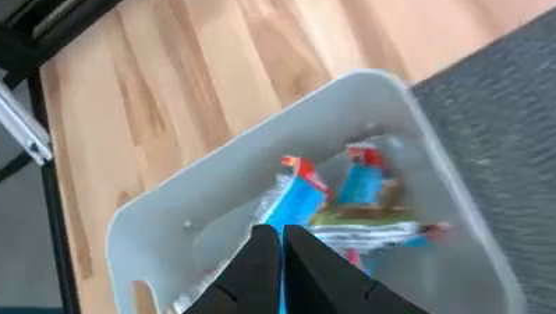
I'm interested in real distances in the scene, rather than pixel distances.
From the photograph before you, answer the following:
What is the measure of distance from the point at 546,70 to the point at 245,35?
0.20 meters

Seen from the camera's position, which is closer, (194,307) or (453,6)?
(194,307)

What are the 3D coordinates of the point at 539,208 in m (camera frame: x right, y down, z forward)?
(0.139, 0.028, 0.250)

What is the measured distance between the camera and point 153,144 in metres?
0.38

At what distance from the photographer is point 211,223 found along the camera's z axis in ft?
1.05

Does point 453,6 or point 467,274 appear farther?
point 453,6

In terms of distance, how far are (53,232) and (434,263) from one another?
13.07 inches

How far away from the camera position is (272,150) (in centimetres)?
26.2

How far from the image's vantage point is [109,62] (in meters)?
0.42

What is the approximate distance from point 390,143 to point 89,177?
10.62 inches

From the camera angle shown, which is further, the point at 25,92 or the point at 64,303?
the point at 25,92

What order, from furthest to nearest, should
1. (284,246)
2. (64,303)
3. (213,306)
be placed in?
(64,303) → (284,246) → (213,306)

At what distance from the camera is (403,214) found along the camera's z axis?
255mm

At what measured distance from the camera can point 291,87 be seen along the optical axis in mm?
332

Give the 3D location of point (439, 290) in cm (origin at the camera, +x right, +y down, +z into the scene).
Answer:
(9.0, 7.5, 25.9)

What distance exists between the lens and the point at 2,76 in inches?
17.68

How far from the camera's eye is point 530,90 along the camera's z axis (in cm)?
26.6

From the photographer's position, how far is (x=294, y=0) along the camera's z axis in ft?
1.14

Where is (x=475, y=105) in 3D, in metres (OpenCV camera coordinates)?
(0.115, -0.030, 0.276)

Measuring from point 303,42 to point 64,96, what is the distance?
25.7 cm

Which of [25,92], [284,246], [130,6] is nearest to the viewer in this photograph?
[284,246]

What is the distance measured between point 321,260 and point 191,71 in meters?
0.32

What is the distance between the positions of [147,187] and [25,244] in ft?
5.06
